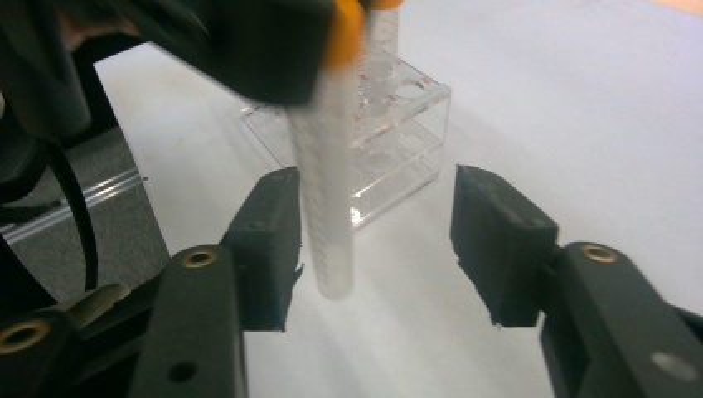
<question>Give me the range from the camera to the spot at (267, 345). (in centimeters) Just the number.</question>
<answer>19.1</answer>
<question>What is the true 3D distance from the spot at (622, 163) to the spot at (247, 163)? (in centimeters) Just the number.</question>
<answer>26.3</answer>
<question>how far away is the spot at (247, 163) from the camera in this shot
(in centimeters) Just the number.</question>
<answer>27.3</answer>
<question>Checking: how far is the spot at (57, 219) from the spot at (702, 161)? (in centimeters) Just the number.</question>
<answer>141.3</answer>
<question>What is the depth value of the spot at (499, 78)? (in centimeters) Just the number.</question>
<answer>30.7</answer>
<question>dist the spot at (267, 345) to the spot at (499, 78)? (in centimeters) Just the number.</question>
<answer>27.5</answer>
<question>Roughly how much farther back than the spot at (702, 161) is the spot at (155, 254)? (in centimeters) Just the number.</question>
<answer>76.1</answer>
